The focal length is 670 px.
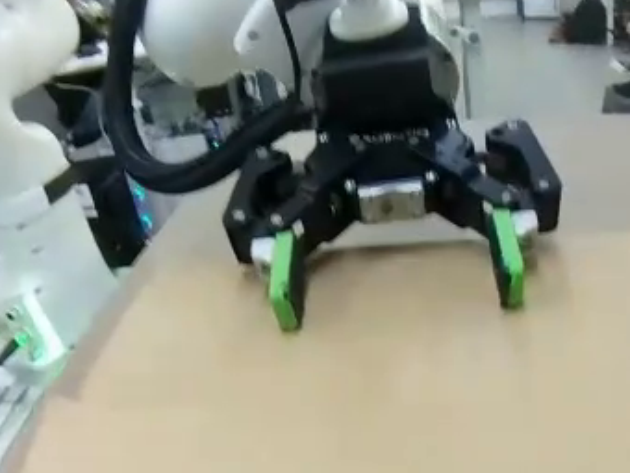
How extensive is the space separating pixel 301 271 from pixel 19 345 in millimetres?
531

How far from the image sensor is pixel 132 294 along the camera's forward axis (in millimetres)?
548

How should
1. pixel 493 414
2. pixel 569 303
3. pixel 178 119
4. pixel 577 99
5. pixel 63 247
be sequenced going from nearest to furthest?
pixel 493 414 < pixel 569 303 < pixel 63 247 < pixel 178 119 < pixel 577 99

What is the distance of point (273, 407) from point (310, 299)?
0.227 ft

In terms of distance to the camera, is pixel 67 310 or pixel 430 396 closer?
pixel 430 396

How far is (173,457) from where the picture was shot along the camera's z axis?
214 millimetres

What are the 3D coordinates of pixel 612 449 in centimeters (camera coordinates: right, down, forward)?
(9.2, 6.6, 18.7)

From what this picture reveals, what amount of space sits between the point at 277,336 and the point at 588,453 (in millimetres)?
134

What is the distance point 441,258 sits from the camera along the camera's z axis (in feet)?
1.00

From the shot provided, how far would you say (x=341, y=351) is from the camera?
0.844 feet

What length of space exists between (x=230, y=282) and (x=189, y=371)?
66mm

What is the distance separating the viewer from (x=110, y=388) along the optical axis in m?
0.26

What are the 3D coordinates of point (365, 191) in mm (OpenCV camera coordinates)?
(23, -21, 308)

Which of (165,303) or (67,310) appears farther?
(67,310)

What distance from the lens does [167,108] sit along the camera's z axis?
7.610ft

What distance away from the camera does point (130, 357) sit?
274mm

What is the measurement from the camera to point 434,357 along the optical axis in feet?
0.80

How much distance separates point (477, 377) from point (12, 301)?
606mm

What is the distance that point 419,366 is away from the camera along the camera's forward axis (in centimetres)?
24.0

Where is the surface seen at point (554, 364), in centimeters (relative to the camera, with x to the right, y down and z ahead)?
(8.6, 4.5, 22.7)

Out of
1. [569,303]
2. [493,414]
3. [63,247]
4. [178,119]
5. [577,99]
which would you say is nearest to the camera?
[493,414]

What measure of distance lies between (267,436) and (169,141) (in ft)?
7.15

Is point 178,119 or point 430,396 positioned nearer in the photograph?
point 430,396
